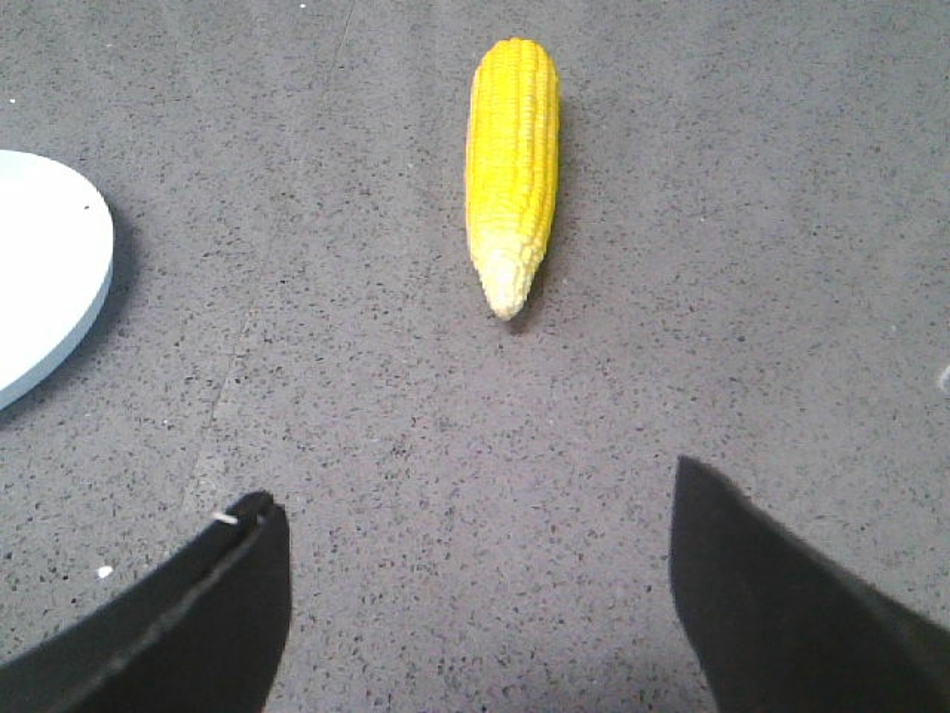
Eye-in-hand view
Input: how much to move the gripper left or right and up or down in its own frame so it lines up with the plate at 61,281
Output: left by 20 centimetres, down by 3 centimetres
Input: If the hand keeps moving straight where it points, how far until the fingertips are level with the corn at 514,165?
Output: 26 centimetres
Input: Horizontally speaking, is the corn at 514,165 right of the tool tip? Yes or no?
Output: yes
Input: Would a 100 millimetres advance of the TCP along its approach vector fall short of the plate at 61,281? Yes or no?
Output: yes
